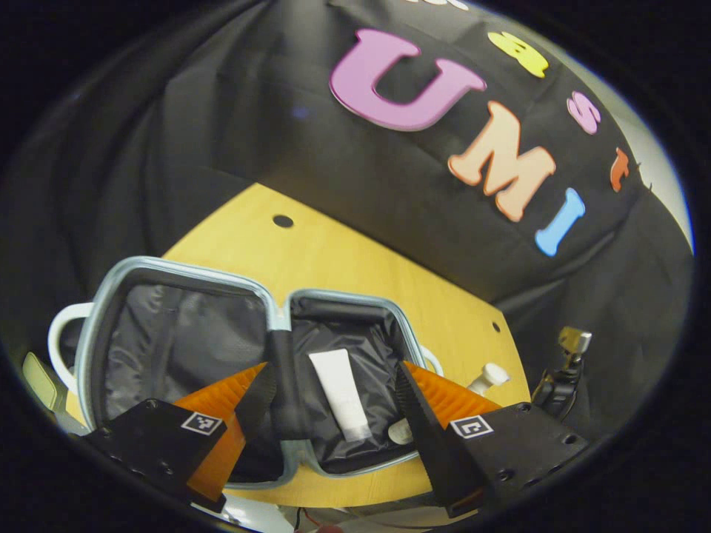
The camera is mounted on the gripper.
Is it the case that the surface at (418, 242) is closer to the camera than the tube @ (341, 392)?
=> no
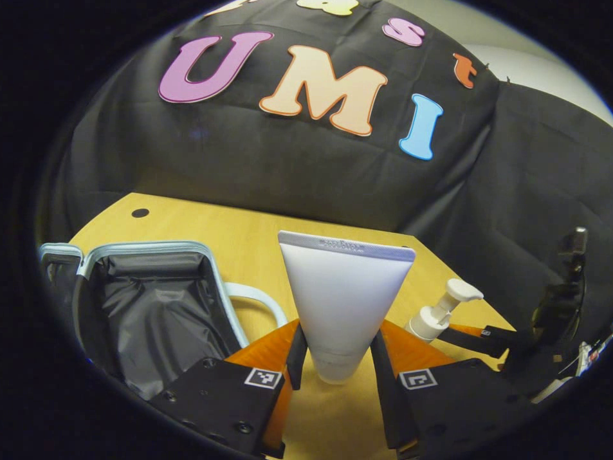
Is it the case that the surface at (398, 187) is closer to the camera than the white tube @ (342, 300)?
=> no
